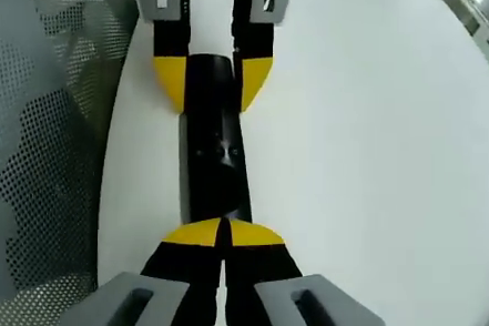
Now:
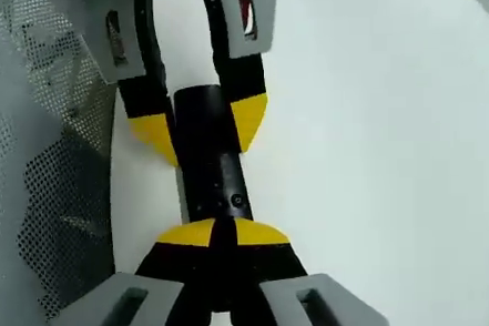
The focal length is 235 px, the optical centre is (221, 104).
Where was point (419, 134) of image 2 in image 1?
[399, 131]
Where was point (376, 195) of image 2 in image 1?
[358, 172]
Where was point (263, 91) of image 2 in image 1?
[270, 55]
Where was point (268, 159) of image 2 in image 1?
[265, 121]
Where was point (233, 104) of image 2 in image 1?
[244, 61]
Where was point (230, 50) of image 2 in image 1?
[250, 15]
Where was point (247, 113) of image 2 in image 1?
[253, 72]
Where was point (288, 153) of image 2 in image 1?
[283, 120]
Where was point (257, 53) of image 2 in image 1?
[271, 23]
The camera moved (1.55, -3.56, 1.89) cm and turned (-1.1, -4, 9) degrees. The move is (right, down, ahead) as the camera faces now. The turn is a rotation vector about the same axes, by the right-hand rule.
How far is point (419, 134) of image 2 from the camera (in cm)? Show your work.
Match in image 1: (399, 131)
Lens distortion: too large to triangulate
Depth by eye: about 16.4 cm
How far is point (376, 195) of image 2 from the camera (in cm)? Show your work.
Match in image 1: (358, 172)
Lens distortion: too large to triangulate
Depth by eye: about 14.2 cm
